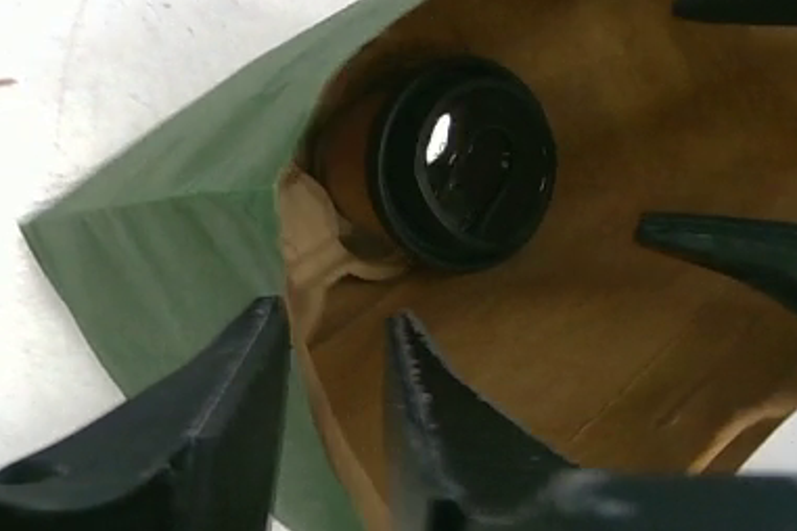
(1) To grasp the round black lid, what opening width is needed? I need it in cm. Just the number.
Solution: 7.7
